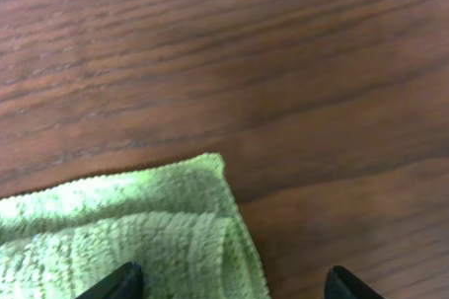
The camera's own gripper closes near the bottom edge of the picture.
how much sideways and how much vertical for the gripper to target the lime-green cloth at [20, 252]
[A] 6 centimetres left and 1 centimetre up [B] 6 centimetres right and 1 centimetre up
[A]
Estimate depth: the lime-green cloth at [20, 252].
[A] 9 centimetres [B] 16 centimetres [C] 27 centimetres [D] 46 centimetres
[A]
